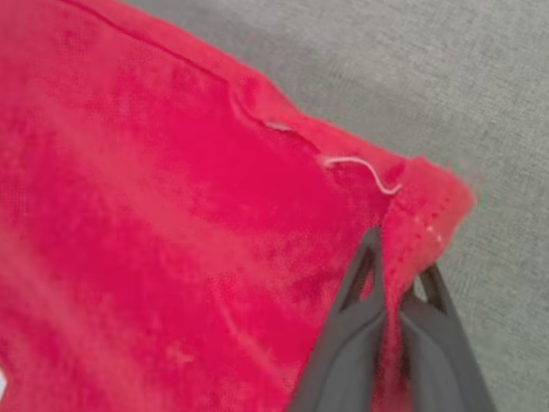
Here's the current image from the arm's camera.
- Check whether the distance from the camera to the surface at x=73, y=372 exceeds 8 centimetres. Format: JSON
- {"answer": true}
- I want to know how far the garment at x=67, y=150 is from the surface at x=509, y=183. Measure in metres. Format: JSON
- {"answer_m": 0.167}
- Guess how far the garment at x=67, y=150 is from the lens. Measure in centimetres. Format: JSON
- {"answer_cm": 19.0}
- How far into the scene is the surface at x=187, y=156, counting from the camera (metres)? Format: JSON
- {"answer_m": 0.180}
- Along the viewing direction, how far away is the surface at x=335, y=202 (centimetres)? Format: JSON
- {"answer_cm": 16.5}
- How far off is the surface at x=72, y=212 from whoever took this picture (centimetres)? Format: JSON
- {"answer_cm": 18.5}
